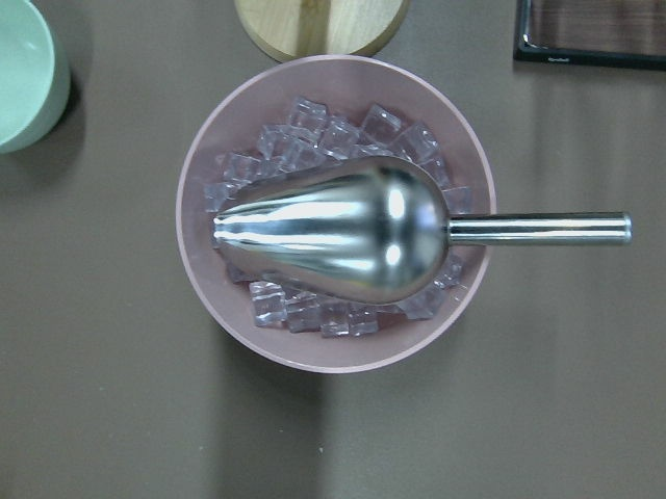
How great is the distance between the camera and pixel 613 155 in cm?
37.9

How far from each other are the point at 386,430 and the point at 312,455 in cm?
6.2

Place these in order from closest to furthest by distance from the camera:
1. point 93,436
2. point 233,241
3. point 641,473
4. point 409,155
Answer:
1. point 233,241
2. point 409,155
3. point 641,473
4. point 93,436

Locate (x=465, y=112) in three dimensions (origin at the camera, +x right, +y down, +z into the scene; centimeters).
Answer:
(10.7, -11.0, 39.1)

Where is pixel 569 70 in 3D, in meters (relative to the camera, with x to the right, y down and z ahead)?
(0.189, -0.143, 0.386)

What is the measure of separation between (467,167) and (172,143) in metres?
0.25

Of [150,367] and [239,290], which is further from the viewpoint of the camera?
[150,367]

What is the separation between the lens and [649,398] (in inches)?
14.39

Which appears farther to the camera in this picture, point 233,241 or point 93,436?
point 93,436

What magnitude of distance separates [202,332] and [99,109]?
212 millimetres

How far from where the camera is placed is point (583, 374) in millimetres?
371

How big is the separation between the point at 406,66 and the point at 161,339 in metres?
0.30

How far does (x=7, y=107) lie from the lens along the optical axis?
0.42m

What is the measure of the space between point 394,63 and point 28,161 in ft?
1.07

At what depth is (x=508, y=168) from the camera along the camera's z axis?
38.5cm

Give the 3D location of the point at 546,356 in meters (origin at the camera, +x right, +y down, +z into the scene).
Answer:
(0.165, 0.084, 0.374)

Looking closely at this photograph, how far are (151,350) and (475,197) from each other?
0.28 metres

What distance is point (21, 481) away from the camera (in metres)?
0.40

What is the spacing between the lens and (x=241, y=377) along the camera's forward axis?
1.285 feet

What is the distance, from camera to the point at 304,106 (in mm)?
336

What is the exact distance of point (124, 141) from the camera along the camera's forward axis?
0.41 metres

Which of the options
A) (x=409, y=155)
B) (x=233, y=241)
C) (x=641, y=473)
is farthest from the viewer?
(x=641, y=473)

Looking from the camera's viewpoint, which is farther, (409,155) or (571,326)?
(571,326)
